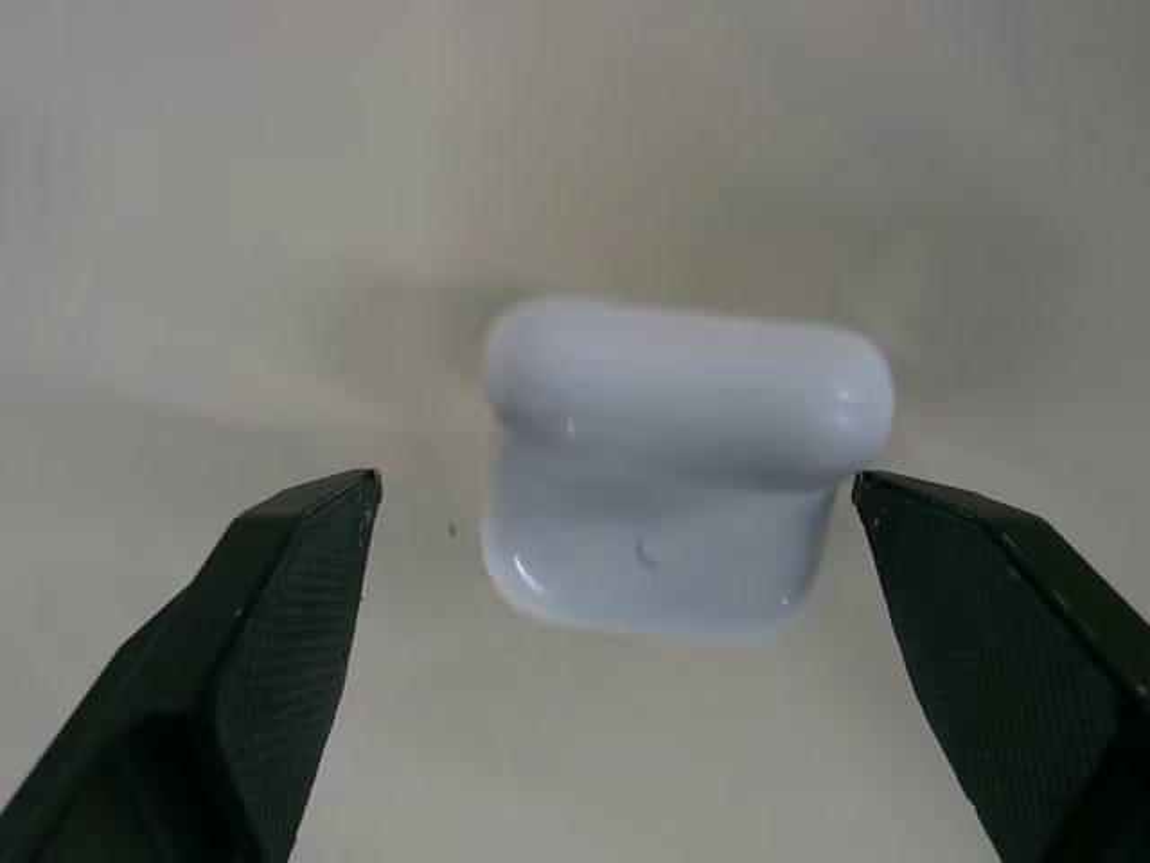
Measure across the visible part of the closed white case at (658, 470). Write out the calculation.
Actual span ≈ 4.8 cm
Endpoints: (492, 454), (839, 489)
Span in the image = √((839 - 492)² + (489 - 454)²) = 349 px
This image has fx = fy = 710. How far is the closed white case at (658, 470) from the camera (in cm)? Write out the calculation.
Depth = focal length · actual span / span in the image = 710 · 4.8 / 349 = 9.8 cm
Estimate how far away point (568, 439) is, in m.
0.095
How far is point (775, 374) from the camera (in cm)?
9.1
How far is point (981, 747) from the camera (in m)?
0.072
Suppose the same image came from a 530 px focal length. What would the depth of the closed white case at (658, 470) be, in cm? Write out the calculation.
Depth = focal length · actual span / span in the image = 530 · 4.8 / 349 = 7.3 cm
